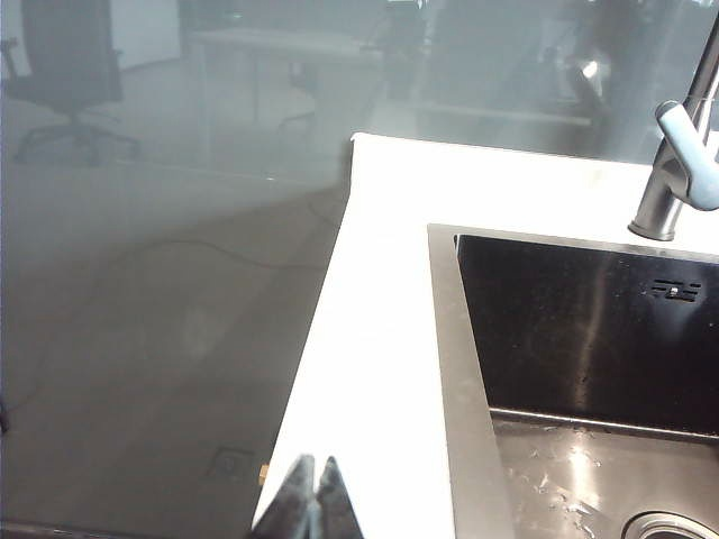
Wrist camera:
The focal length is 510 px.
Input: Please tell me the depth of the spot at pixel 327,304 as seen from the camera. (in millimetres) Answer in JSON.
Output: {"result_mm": 334}
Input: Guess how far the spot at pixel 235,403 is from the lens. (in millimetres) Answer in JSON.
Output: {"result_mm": 794}
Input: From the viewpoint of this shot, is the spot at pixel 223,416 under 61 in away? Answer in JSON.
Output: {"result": true}
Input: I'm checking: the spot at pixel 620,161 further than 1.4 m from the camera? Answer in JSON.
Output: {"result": false}
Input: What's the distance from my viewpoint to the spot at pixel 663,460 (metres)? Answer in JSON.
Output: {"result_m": 0.533}
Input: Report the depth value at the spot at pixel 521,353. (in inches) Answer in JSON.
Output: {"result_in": 21.0}
